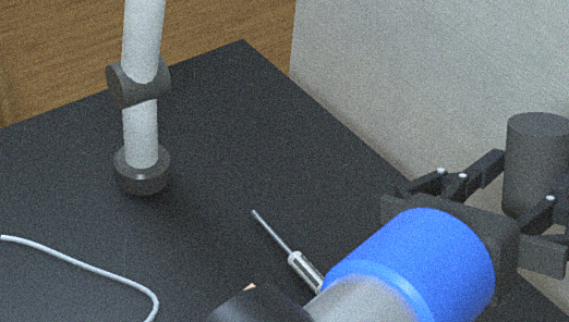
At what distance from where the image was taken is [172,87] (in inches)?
45.67

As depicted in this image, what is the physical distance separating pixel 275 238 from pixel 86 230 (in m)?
0.22

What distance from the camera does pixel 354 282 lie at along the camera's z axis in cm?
38.8

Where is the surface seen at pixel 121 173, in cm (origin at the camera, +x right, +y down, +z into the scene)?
(-19.4, 1.5, 98.5)

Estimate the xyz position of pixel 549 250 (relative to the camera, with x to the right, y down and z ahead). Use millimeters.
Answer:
(140, 47, 443)

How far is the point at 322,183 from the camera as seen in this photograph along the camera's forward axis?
3.428ft

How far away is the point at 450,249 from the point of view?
409 mm

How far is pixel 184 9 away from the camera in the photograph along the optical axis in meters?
2.75

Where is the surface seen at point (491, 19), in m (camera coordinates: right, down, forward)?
(0.248, -0.171, 0.995)

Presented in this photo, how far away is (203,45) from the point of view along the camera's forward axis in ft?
8.57

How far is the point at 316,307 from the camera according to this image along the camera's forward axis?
0.37 meters

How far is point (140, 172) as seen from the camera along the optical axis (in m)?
0.98

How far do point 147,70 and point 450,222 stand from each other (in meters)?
0.53

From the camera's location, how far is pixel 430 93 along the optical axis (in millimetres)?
1135
